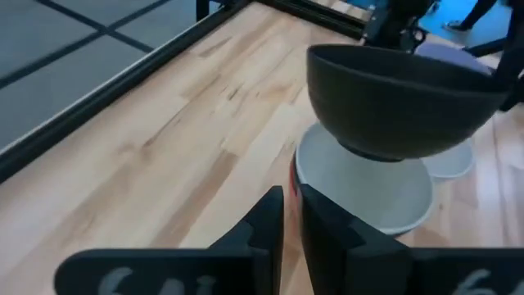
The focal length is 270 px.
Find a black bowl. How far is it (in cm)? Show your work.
Location: (401, 102)
Edge pixels: (309, 94), (487, 120)
Span in the image = sqrt((487 - 309)^2 + (120 - 94)^2) = 180 px
Real span: about 11.5 cm
Depth = focal length * real span / span in the image = 270 * 11.5 / 180 = 17.2 cm
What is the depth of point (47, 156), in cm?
34.8
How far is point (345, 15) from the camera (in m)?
0.699
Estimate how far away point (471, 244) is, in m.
0.362
